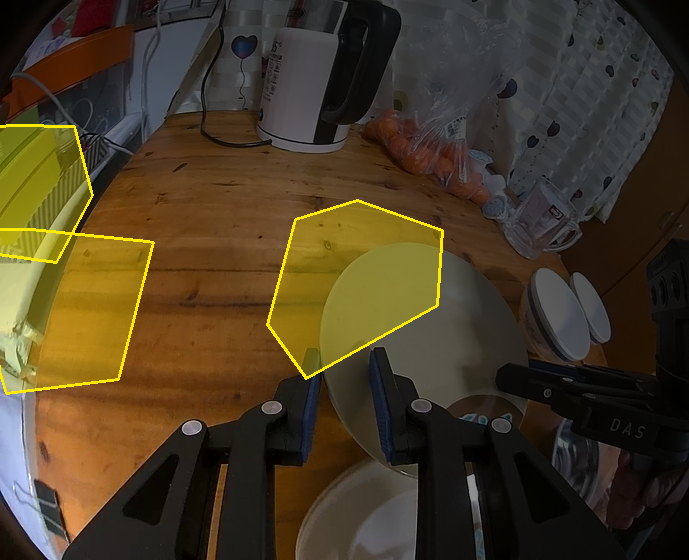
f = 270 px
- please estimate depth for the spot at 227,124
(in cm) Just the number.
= 34.5
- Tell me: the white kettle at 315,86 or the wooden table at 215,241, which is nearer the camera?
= wooden table
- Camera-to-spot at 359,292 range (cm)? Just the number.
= 14.8
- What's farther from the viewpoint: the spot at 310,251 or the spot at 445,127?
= spot at 445,127
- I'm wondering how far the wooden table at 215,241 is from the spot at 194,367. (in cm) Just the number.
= 11.3
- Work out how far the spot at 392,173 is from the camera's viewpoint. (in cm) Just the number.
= 36.6
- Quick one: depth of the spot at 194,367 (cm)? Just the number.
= 15.4
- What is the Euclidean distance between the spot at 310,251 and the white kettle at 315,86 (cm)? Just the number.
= 21.7
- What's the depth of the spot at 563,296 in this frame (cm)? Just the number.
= 23.7
